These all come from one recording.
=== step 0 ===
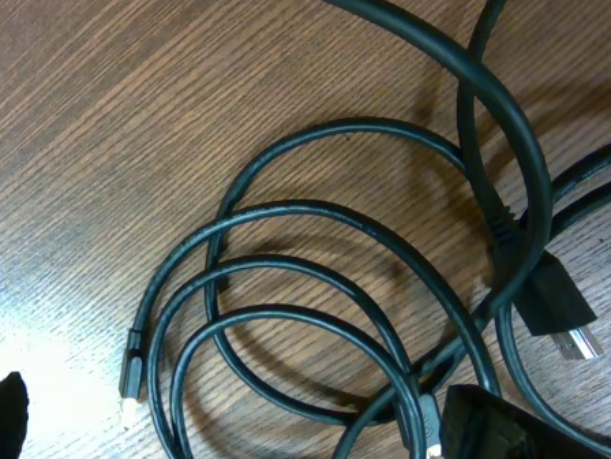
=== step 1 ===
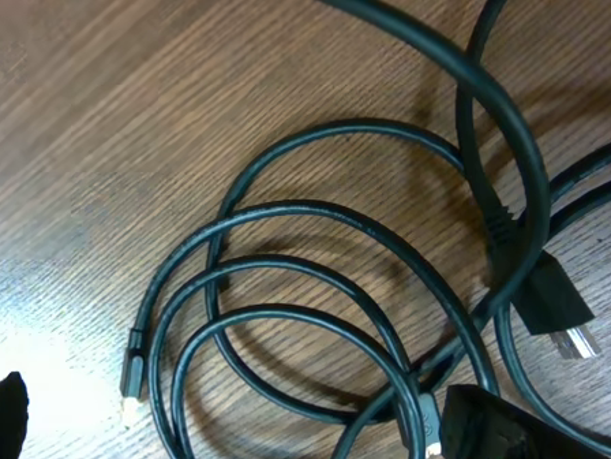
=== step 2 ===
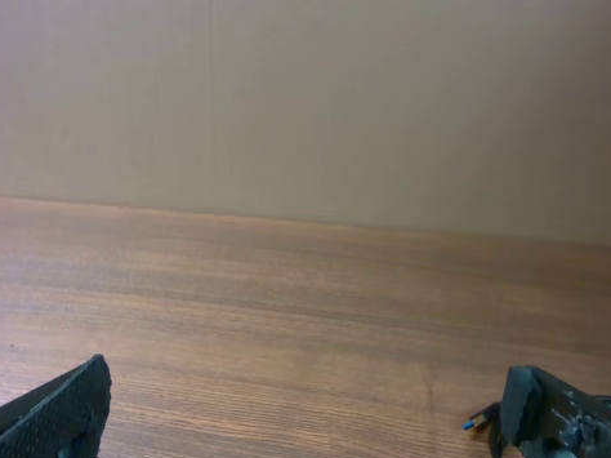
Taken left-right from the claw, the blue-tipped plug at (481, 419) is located 0.13 metres right.
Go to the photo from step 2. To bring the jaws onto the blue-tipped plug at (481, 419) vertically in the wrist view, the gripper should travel 0.19 metres down.
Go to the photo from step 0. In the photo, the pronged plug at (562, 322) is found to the right of the gripper.
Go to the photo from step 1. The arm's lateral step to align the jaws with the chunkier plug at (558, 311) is 0.10 metres right.
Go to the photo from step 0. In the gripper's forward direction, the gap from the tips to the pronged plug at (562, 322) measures 0.04 metres.
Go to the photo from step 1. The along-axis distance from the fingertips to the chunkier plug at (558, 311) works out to 0.04 metres.
